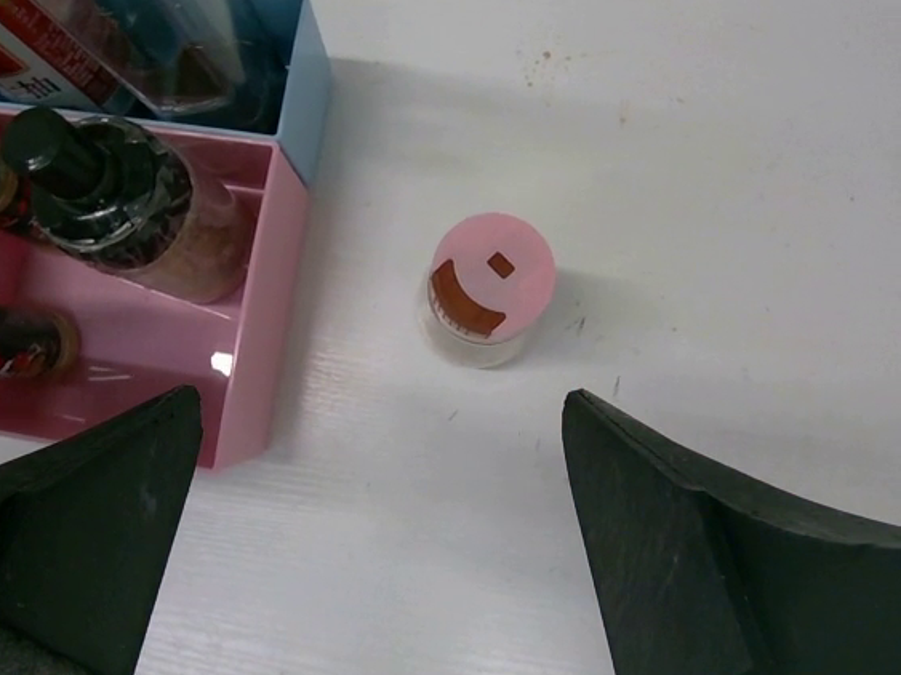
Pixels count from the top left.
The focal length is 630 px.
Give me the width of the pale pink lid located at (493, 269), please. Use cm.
Around 4.5 centimetres, I'd say.

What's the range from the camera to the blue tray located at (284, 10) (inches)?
The depth is 11.8 inches.

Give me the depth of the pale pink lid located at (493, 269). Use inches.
That's 9.1 inches.

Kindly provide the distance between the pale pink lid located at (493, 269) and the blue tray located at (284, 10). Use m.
I get 0.173 metres.

